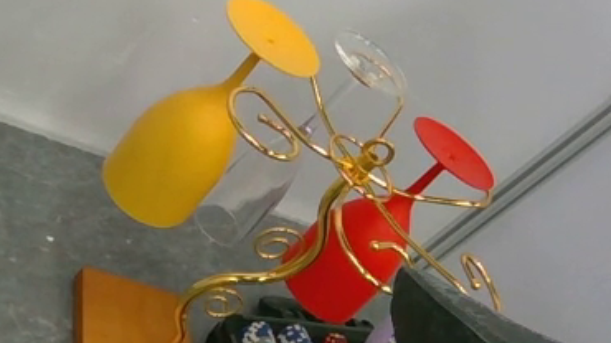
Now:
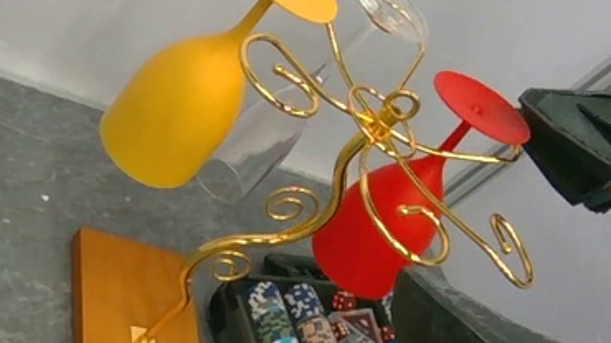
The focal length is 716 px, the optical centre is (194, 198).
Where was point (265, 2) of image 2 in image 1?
[253, 58]
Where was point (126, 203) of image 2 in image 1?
[127, 245]
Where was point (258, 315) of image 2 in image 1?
out of view
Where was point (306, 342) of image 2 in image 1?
out of view
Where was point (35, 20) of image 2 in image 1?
[45, 72]
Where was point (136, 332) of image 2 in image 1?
out of view
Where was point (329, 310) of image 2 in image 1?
out of view
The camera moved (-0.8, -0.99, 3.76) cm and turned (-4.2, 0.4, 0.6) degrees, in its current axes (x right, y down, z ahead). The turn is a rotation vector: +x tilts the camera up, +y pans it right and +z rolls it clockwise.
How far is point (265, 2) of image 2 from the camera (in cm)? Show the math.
Same point in image 1: (253, 58)
Lens distortion: small
Without the rotation = (253, 58) rotated by (4.2, -0.4, -0.6) degrees = (247, 2)
Parallax in x = 247 − 265 = -18 px
Pixels from centre = 247 − 194 = 53 px
Depth = (focal length × move right − pixels from centre × move ahead) / parallax = (716 × (-0.8) − 53 × 3.76) / (-18) = (-572.8 − 199.28) / (-18) = -772.08 / (-18) = 42.9 cm
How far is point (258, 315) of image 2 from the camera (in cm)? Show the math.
Same point in image 1: out of view, so can't triangulate
Estimated depth ≈ 67.5 cm
